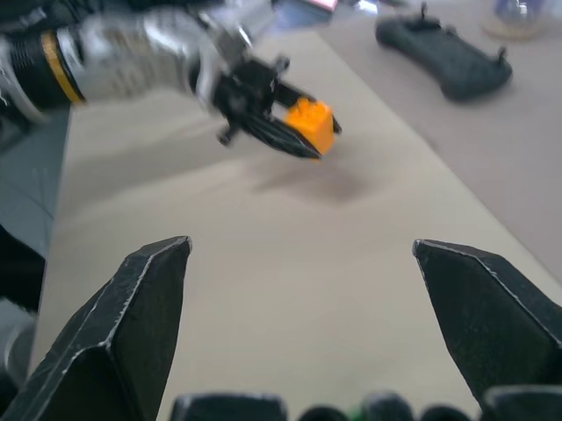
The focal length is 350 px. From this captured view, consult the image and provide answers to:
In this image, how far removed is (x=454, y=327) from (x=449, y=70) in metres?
0.433

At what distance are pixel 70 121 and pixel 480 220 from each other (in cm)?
47.8

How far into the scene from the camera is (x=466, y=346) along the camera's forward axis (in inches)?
3.08

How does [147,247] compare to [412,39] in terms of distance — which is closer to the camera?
[147,247]

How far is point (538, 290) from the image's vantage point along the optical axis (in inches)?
2.62

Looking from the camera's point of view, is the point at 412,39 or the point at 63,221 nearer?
the point at 63,221

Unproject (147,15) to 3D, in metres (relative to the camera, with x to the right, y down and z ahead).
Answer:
(-0.116, -0.175, 0.307)

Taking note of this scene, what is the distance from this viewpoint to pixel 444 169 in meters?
0.348

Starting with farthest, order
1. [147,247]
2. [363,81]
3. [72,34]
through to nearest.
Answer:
[363,81] → [72,34] → [147,247]

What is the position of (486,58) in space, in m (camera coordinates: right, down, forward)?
(0.272, -0.197, 0.443)

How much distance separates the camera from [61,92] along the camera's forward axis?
0.314 meters

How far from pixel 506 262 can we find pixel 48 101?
37.6 cm

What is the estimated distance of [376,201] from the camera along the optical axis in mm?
322

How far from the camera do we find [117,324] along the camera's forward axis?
2.32 inches

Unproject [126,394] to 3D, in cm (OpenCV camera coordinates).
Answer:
(-2.7, 3.3, 6.1)

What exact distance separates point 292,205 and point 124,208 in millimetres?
162

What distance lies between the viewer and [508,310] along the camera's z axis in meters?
0.066

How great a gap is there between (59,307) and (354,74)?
45.3cm

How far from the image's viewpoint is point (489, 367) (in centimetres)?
7.1

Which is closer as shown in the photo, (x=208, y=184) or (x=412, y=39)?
(x=208, y=184)

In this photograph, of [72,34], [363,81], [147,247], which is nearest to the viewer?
[147,247]

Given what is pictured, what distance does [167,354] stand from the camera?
0.253ft

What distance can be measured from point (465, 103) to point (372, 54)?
0.578 ft
